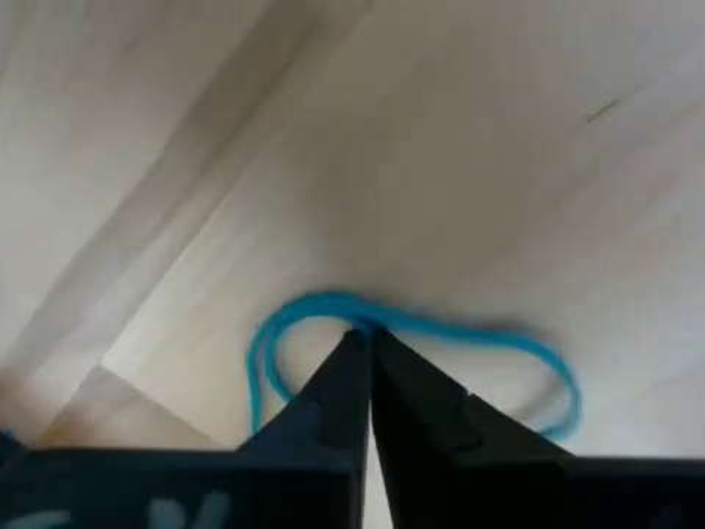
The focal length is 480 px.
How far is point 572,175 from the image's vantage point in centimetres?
8.9

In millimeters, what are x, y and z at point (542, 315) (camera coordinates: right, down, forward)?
(40, 11, 104)

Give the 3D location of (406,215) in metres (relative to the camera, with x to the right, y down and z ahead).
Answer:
(0.010, -0.010, 0.095)

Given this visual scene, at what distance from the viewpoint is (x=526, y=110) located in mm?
85

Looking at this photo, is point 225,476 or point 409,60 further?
point 409,60

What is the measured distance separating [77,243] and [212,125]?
0.045 meters

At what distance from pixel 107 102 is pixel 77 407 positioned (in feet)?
0.300

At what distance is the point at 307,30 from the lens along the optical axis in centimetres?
8.1

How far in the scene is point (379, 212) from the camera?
0.095 m

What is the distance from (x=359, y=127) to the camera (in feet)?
0.288

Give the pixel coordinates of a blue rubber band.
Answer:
[482, 332]

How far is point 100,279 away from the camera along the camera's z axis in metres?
0.109

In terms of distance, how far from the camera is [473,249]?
0.321 ft

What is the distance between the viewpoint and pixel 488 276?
0.100m

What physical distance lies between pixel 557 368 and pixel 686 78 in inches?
2.38

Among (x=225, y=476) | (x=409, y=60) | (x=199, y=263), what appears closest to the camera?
(x=225, y=476)

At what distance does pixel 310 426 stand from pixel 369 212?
0.047m
